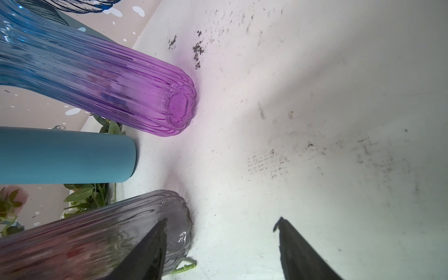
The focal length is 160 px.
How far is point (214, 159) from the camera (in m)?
0.216
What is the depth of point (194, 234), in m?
0.222
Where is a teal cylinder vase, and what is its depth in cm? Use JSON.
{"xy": [42, 155], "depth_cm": 23.7}
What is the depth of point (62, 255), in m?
0.148
